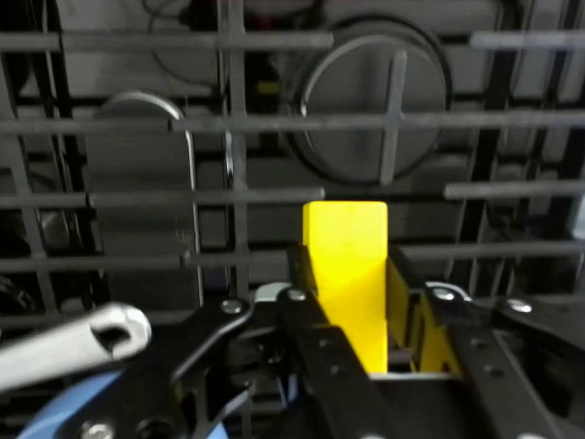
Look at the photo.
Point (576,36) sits 303 mm from the camera.
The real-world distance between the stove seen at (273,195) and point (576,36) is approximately 222 mm.
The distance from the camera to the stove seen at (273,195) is 319 mm.
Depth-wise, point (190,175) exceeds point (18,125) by 49 mm.
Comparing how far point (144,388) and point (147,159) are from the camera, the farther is point (147,159).
